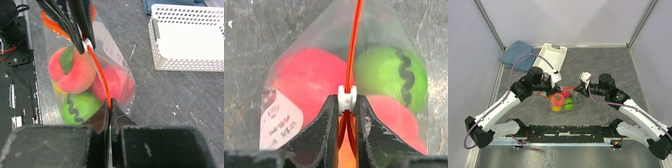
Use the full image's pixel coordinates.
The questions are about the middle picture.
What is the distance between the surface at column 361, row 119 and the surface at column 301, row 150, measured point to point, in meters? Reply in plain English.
The direct distance between the surface at column 361, row 119 and the surface at column 301, row 150 works out to 0.034m.
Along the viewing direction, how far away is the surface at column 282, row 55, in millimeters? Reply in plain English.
The camera is separated from the surface at column 282, row 55 by 388mm.
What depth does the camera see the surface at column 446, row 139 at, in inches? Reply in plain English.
The range from the camera to the surface at column 446, row 139 is 14.3in.
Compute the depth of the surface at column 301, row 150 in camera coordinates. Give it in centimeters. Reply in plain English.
The z-distance from the camera to the surface at column 301, row 150 is 7.8cm.
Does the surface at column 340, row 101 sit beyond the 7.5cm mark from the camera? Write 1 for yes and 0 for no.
1
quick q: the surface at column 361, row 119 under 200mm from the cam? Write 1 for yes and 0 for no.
1
